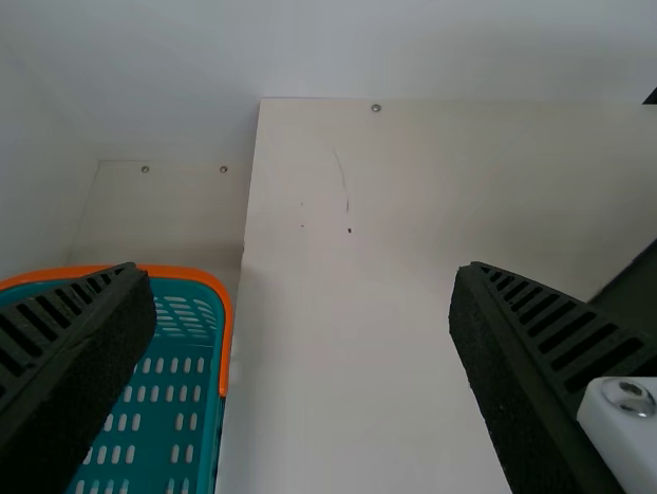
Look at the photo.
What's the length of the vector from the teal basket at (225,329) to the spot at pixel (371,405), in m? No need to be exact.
Looks like 0.16 m.

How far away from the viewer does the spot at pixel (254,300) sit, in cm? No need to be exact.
Roughly 46 cm from the viewpoint.

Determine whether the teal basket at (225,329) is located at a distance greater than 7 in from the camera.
yes

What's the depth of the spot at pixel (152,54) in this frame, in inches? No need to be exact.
About 21 in from the camera.

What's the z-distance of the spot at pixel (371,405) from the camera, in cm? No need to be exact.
41 cm from the camera.

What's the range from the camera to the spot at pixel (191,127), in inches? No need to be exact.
Close to 26 in.

